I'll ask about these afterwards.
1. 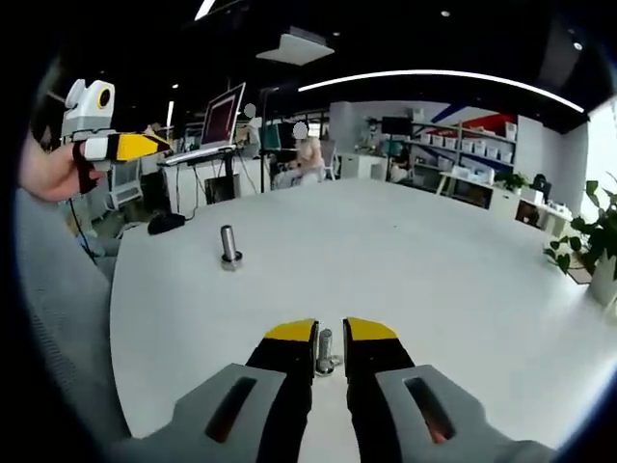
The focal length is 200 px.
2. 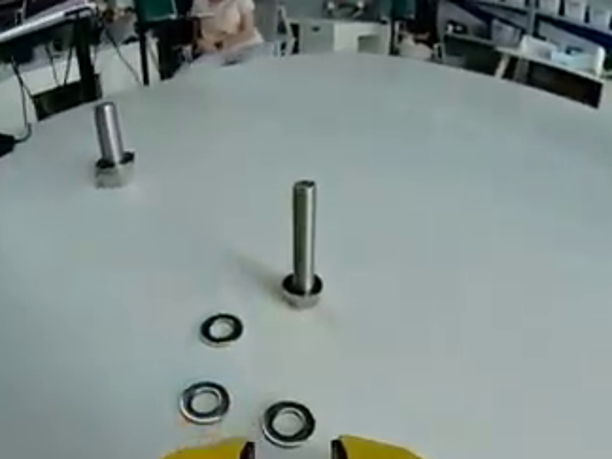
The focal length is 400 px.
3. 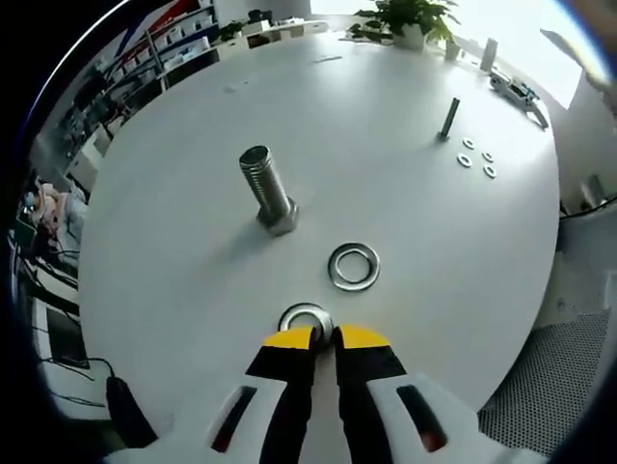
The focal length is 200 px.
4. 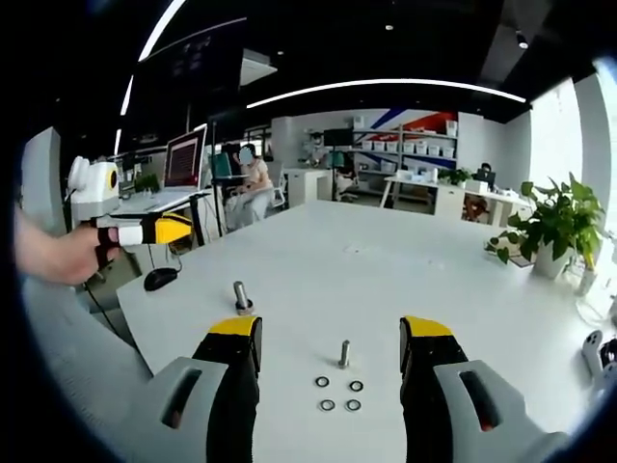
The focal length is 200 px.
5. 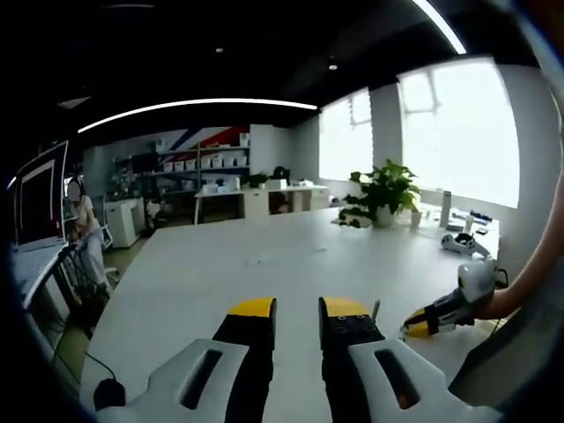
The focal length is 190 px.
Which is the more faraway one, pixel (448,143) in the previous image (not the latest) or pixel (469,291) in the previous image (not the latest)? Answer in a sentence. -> My answer is pixel (448,143) in the previous image (not the latest).
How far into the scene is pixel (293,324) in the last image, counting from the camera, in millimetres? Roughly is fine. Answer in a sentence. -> It's about 310 mm away.
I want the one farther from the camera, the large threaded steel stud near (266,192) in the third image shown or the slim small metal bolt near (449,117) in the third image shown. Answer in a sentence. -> The more distant is the slim small metal bolt.
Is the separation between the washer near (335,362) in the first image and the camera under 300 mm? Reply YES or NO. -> YES.
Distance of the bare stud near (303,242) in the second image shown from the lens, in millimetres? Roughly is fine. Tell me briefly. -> About 174 mm.
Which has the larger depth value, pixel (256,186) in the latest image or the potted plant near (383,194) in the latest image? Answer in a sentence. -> My answer is pixel (256,186) in the latest image.
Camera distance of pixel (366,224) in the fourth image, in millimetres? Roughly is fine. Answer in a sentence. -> That's 867 mm.
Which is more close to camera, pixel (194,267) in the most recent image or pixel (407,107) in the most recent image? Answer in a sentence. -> Pixel (194,267) in the most recent image is closer.
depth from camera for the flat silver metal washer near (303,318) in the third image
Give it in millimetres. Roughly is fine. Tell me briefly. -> Close to 125 mm.
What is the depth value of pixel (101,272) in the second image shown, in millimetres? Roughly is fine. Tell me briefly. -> About 206 mm.
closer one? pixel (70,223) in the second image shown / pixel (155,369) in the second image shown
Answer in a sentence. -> That's pixel (155,369) in the second image shown.
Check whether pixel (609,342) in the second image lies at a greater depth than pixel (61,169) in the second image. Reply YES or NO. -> NO.
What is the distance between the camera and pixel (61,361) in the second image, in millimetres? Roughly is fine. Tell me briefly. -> About 149 mm.
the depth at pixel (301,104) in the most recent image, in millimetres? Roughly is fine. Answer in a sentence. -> The camera is 4034 mm from pixel (301,104) in the most recent image.
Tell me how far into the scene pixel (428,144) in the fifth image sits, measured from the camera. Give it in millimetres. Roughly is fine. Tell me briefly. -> Around 2003 mm.
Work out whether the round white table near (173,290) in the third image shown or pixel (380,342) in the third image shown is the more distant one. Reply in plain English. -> Farther: the round white table near (173,290) in the third image shown
